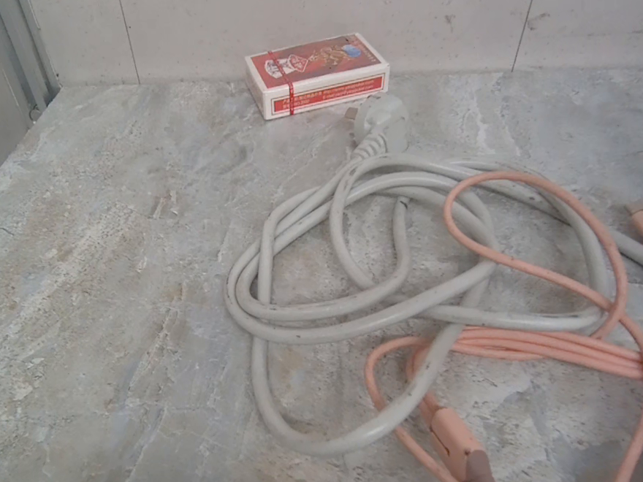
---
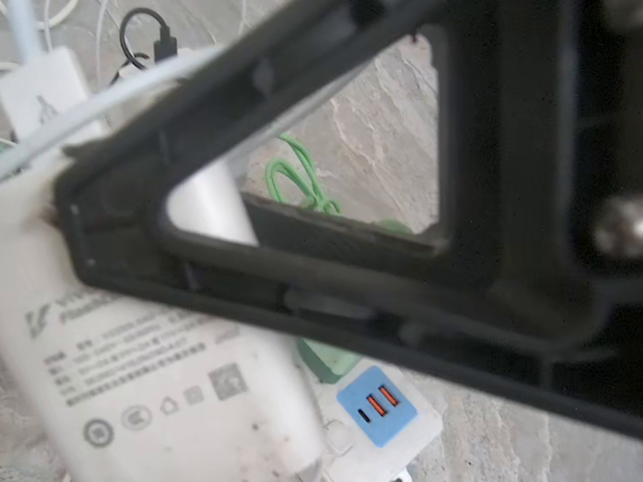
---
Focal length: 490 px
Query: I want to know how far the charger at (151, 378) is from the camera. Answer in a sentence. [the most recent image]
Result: The charger at (151, 378) sits about 3.0 inches away.
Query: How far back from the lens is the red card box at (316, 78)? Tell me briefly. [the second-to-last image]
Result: About 14.0 inches.
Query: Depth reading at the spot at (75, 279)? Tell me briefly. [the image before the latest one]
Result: 9.6 inches.
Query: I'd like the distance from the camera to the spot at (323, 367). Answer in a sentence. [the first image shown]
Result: It's about 8.2 inches away.
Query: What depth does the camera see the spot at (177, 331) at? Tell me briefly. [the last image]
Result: Estimated at 3.0 inches.
